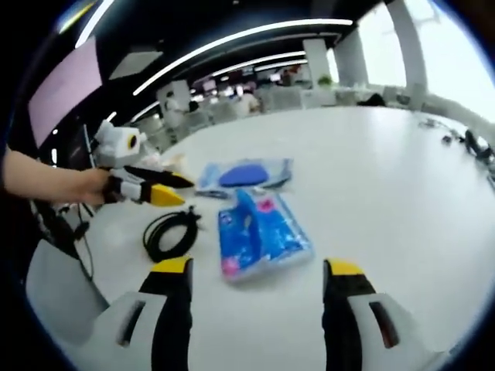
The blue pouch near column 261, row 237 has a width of 10.7cm.
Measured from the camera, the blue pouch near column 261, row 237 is 17.8cm away.
